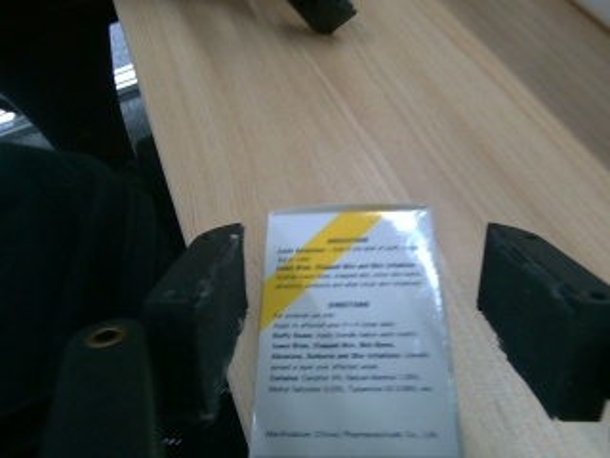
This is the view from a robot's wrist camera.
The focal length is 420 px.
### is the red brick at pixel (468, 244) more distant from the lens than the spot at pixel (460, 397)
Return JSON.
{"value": null}

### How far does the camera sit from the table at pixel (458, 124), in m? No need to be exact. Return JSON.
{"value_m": 0.18}

